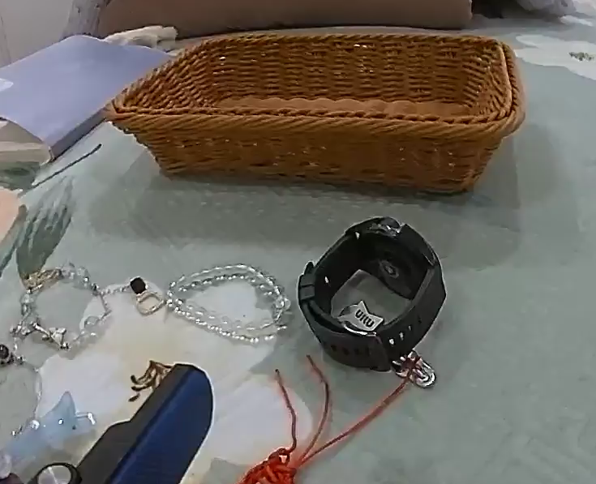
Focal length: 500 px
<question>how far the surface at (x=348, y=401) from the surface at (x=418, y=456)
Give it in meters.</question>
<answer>0.04</answer>
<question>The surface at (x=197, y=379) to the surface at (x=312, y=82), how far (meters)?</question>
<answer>0.38</answer>
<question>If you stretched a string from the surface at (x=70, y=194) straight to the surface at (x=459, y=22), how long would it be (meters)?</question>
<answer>0.59</answer>
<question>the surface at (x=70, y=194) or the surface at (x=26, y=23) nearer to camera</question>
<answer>surface at (x=70, y=194)</answer>
